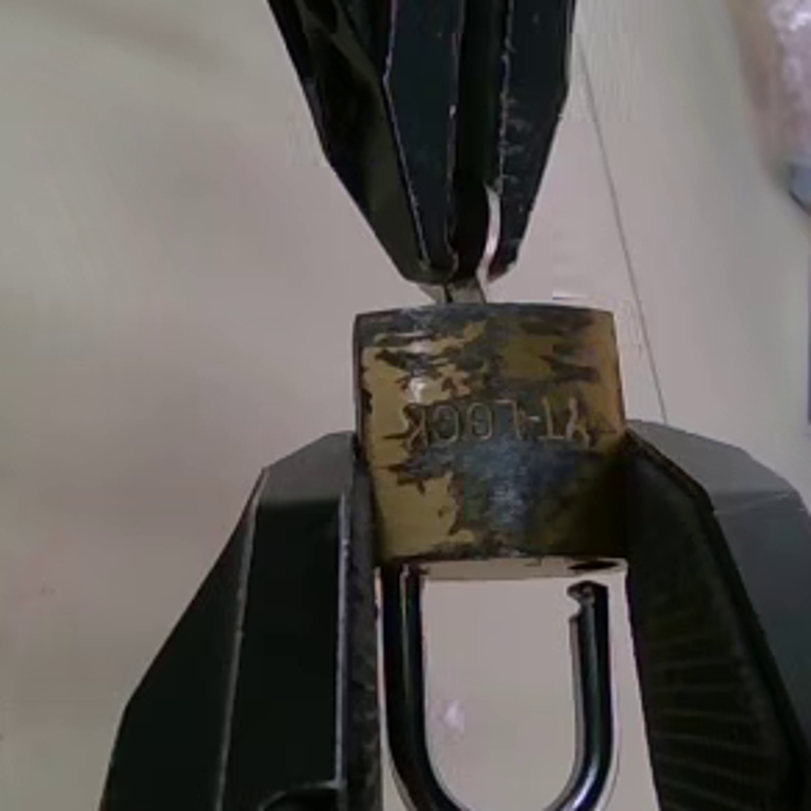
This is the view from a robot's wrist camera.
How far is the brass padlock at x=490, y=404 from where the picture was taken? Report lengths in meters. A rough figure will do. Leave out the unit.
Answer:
0.10
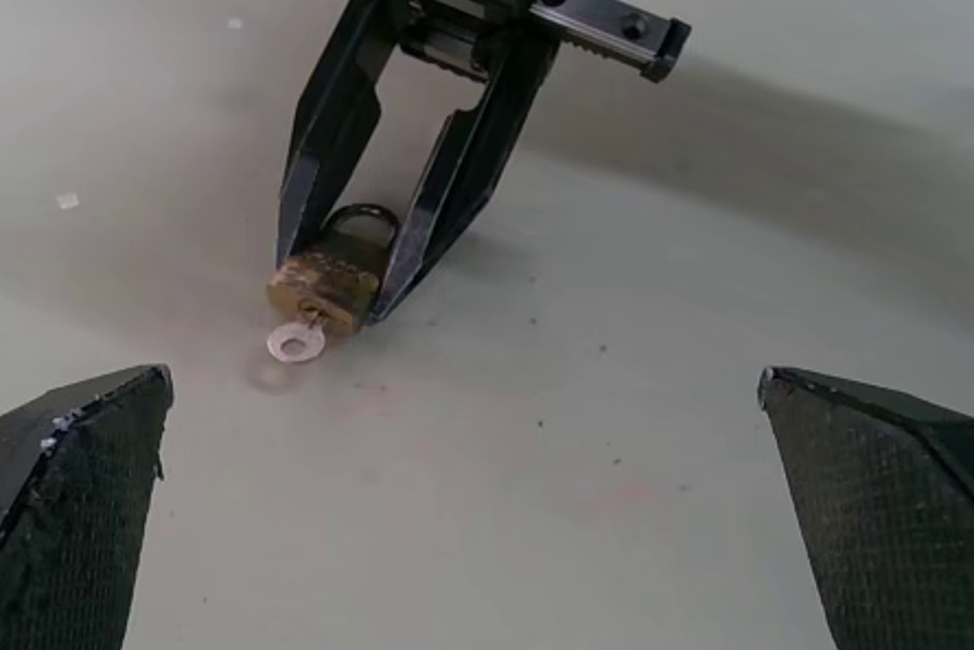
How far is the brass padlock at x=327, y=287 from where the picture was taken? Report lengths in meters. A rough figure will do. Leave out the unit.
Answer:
0.20
